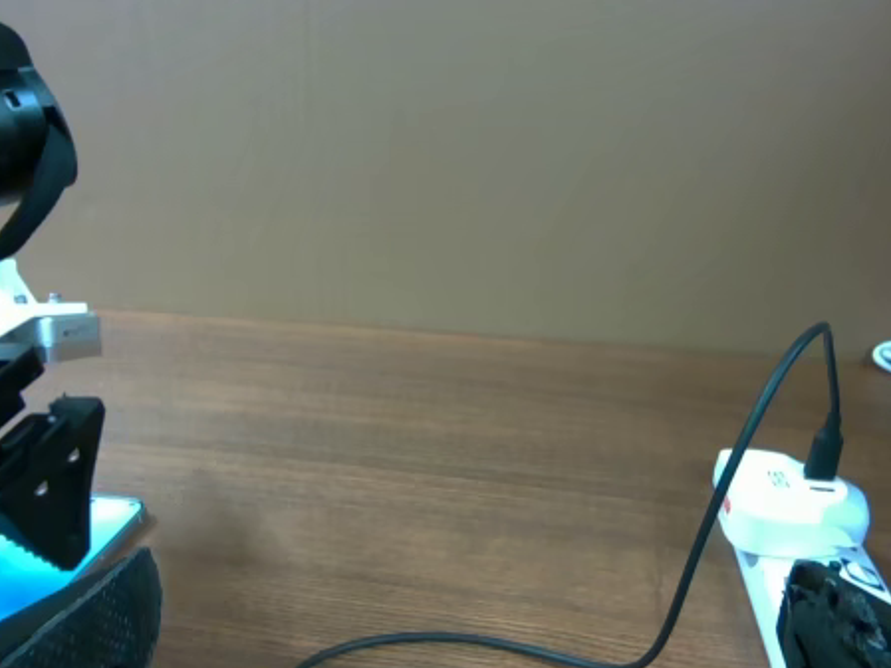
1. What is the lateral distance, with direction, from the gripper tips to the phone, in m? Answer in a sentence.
The off-center distance of the phone from the gripper centerline is 0.243 meters left.
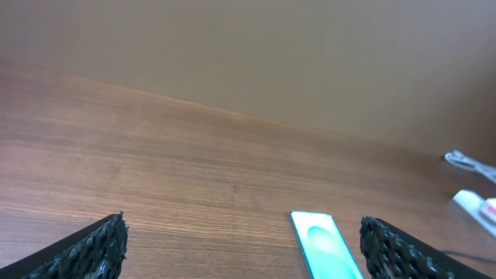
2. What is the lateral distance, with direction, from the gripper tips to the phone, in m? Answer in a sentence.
The off-center distance of the phone from the gripper centerline is 0.103 meters right.
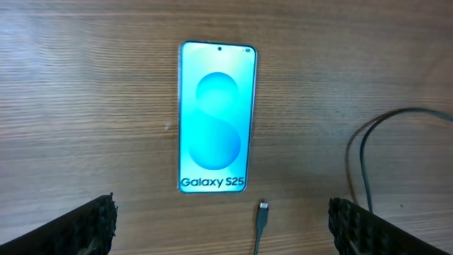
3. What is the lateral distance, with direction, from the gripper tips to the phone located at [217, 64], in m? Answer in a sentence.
The off-center distance of the phone from the gripper centerline is 0.008 meters left.
